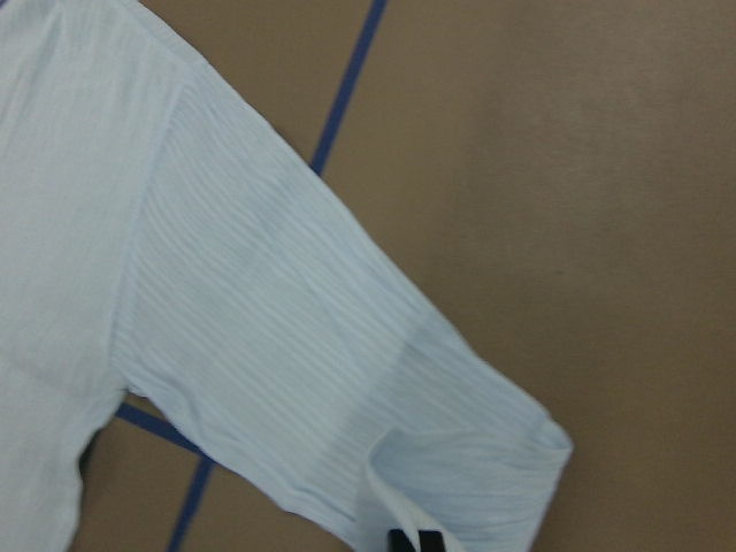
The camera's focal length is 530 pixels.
Input: need distance pixel (672, 288) to pixel (148, 437)
Use centimetres.
Output: 30.8 centimetres or so.
Input: what's the real distance pixel (704, 370) to pixel (245, 150)
Use centimetres.
Output: I get 28.9 centimetres.
Input: Find which of pixel (704, 370) and pixel (496, 45) lies farther from the camera.
Output: Pixel (496, 45) sits farther back.
Input: What depth would a depth sensor at the camera report for pixel (245, 150)? Use centimetres.
Output: Roughly 34.0 centimetres.
Input: Looking at this photo, is pixel (672, 288) or pixel (443, 96) farther from where the picture was taken?
Output: Pixel (443, 96) is the farther one.
Input: Depth to pixel (432, 300), please. Use centimetres.
Output: Somewhere near 30.2 centimetres.
Input: dist pixel (443, 96) to pixel (432, 300)? Use centimetres.
Output: It comes to 12.5 centimetres.
